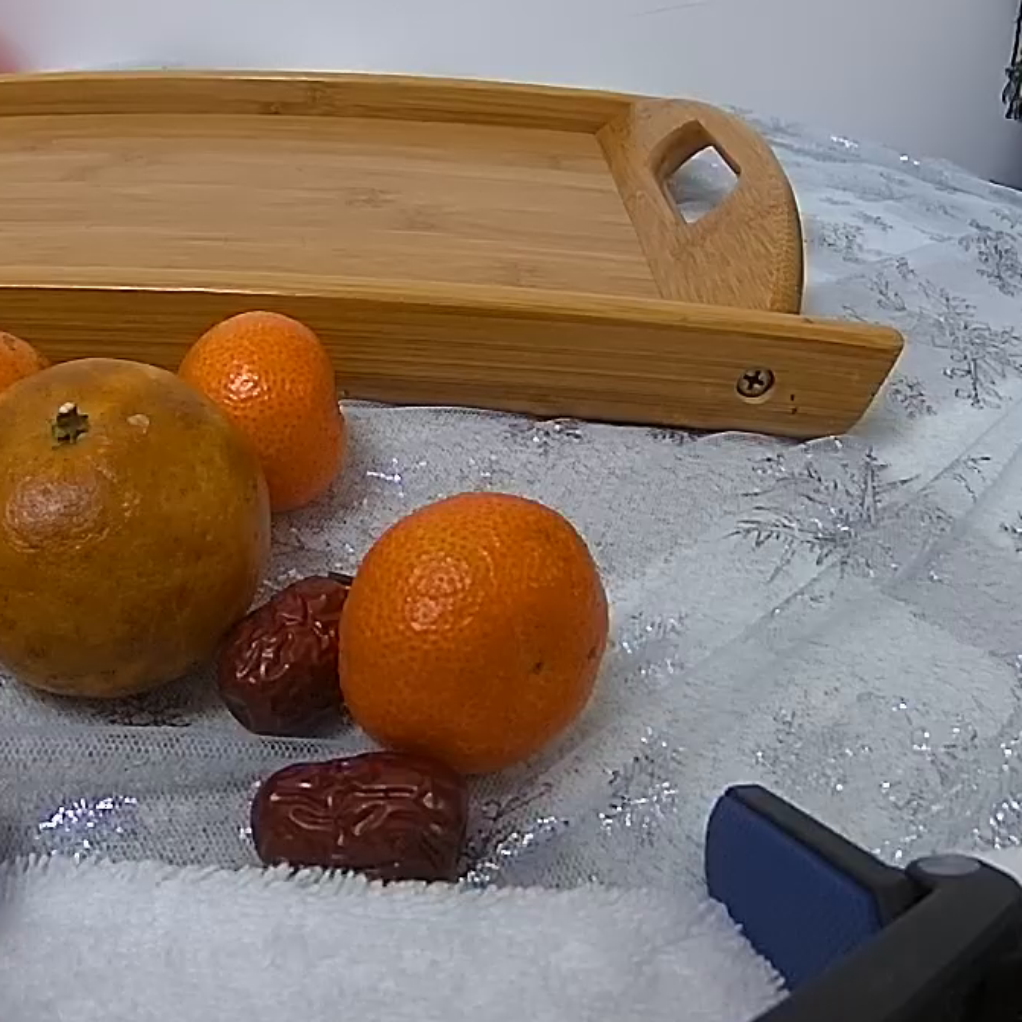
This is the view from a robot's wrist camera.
Input: what's the camera-frame offset from the wooden tray seen at (479,244) to the red date seen at (386,815) (left/right, up/down, forward/back)?
A: right by 3 cm, down by 11 cm, back by 16 cm B: left by 3 cm, up by 11 cm, back by 16 cm C: right by 3 cm, up by 11 cm, back by 16 cm D: left by 3 cm, down by 11 cm, back by 16 cm
Output: D
Input: is the red date too wide for a gripper opening of 3 cm?
A: No B: Yes
Output: A
